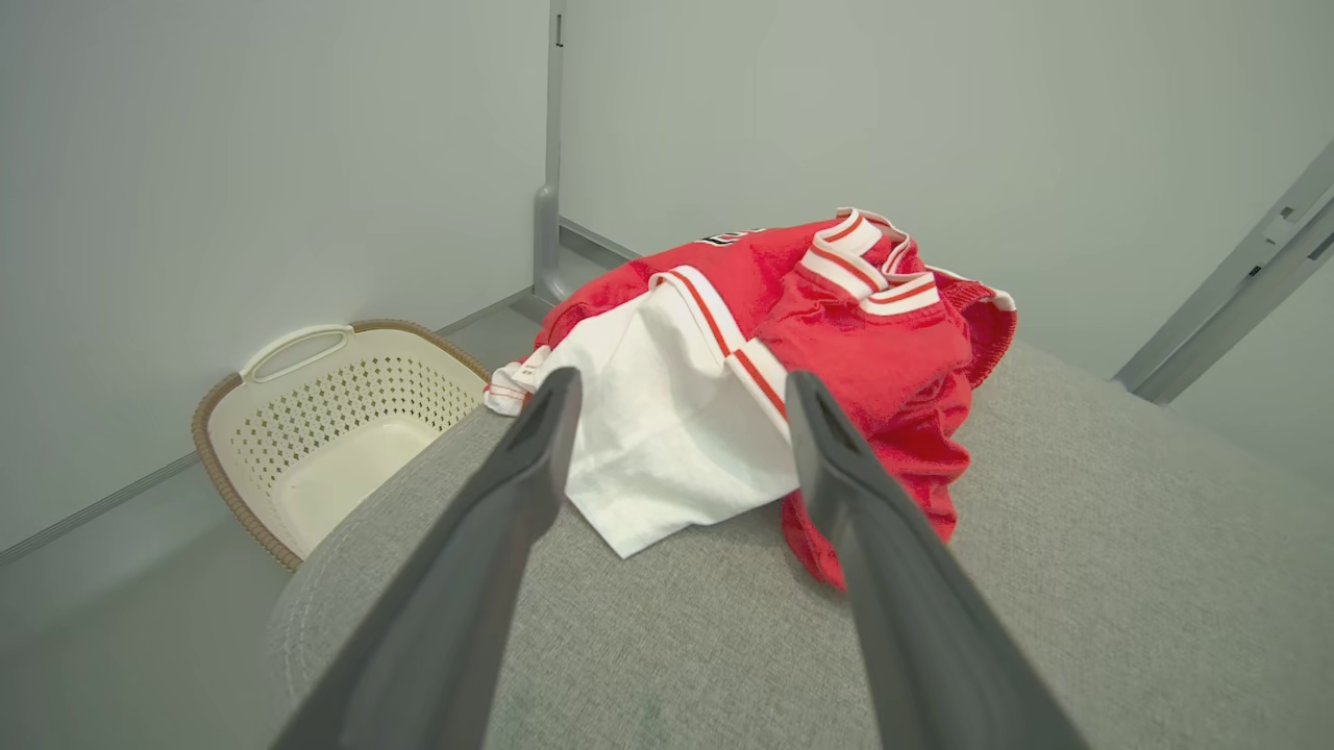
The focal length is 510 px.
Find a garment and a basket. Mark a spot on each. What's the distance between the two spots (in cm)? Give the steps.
Garment: pixel (855, 333), depth ≈ 21.0 cm
Basket: pixel (334, 416), depth ≈ 62.1 cm
Difference across the image ≈ 49.5 cm
Depth difference = 62.1 − 21.0 = 41.1 cm
Straight-line distance = √(difference across the image² + depth difference²) = √(49.5² + 41.1²) = 64.3 cm
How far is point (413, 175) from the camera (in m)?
0.554
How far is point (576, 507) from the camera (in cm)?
23.0
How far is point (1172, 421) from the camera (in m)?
0.358
